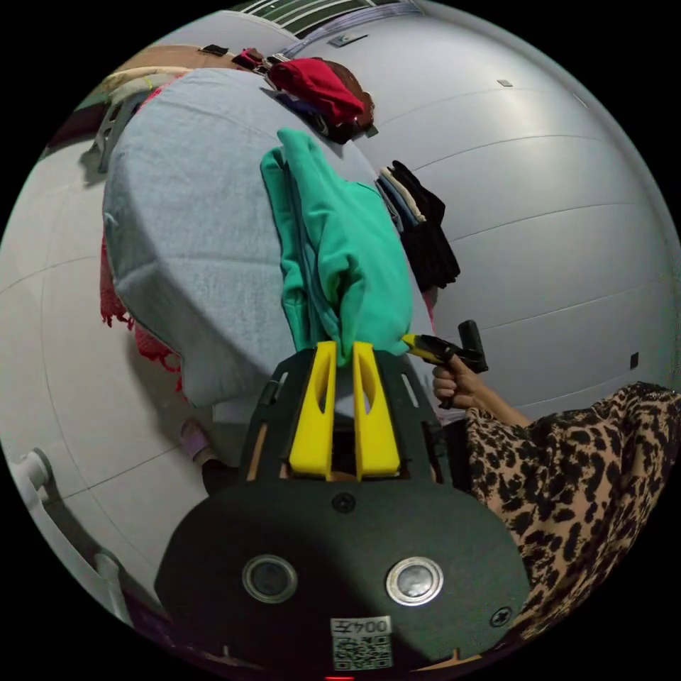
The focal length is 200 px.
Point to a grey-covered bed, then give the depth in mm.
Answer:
[191,213], 109 mm

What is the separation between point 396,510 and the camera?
0.143 feet

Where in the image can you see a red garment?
(316, 85)

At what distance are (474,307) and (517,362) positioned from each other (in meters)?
0.415

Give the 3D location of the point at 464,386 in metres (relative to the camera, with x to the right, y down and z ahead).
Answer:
(0.196, 0.062, 0.287)

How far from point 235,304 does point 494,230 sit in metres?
1.239

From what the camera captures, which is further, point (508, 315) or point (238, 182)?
point (508, 315)

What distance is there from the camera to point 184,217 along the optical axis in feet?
0.343

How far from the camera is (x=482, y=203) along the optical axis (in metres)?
0.758

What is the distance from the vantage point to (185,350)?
167mm

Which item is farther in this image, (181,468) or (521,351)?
(521,351)

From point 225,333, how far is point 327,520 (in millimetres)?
130

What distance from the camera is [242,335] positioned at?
138 mm

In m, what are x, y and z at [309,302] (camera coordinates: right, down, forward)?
(-0.030, -0.040, 0.169)

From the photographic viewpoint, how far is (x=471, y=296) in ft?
3.095

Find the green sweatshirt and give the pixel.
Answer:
[340, 248]

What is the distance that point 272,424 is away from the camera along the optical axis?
72 millimetres

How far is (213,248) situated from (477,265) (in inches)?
46.11

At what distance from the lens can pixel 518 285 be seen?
30.88 inches

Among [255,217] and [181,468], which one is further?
[181,468]
